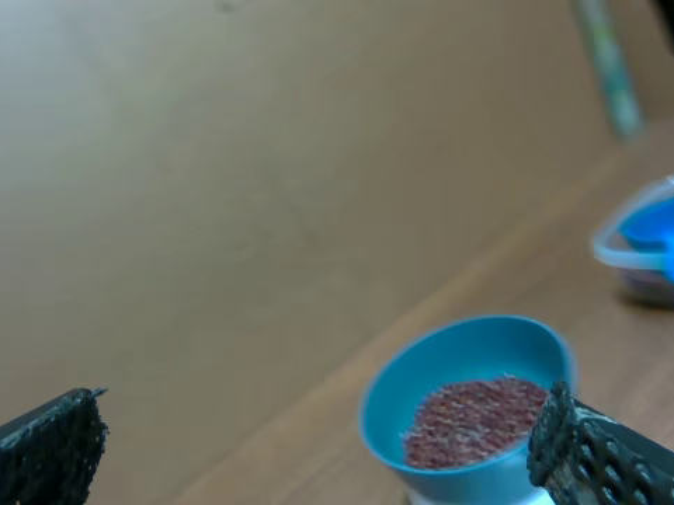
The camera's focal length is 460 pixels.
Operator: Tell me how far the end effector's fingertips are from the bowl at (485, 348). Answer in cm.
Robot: It's 35.2cm.
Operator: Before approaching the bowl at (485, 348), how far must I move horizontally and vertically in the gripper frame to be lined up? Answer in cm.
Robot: Shift 14.3cm right and 18.6cm down.
